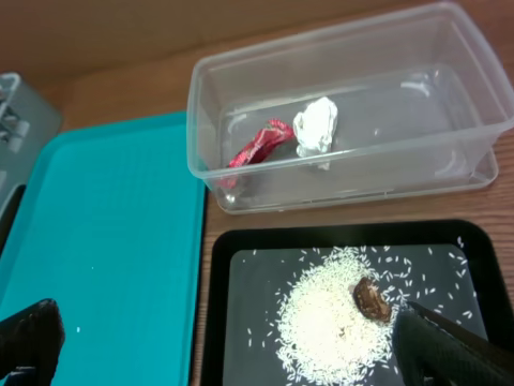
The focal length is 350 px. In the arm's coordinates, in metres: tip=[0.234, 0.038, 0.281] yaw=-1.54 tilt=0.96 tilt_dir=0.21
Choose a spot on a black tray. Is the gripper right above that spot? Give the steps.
Black tray: pixel (423, 232)
Going straight down, the gripper lands at: (301, 367)
Error right in the picture ≈ 0.137 m
Error up in the picture ≈ 0.123 m
Picture right, in the arm's axes = (cos(yaw), sin(yaw)) = (cos(-1.54), sin(-1.54)) = (0.031, -1.000)
Picture up, in the arm's axes = (-sin(yaw), cos(yaw)) = (1.000, 0.031)
Move = error right × picture right + error up × picture up = 0.137 × (0.031, -1.000) + 0.123 × (1.000, 0.031) = (0.127, -0.133) m
Goal = tip + move = (0.234, 0.038) + (0.127, -0.133) = (0.361, -0.095) m
Length of the move = √(0.127² + (-0.133)²) = 0.184 m
Lined up (within 0.02 m)? 0.184 ≥ 0.02, so no
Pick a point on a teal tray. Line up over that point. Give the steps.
Teal tray: pixel (102, 252)
Going straight down, the gripper lands at: (301, 367)
Error right in the picture ≈ -0.253 m
Error up in the picture ≈ 0.143 m
Picture right, in the arm's axes = (cos(yaw), sin(yaw)) = (cos(-1.54), sin(-1.54)) = (0.031, -1.000)
Picture up, in the arm's axes = (-sin(yaw), cos(yaw)) = (1.000, 0.031)
Move = error right × picture right + error up × picture up = -0.253 × (0.031, -1.000) + 0.143 × (1.000, 0.031) = (0.135, 0.257) m
Goal = tip + move = (0.234, 0.038) + (0.135, 0.257) = (0.369, 0.295) m
Length of the move = √(0.135² + 0.257²) = 0.290 m
Lined up already (within 0.02 m)? 0.290 ≥ 0.02, so no
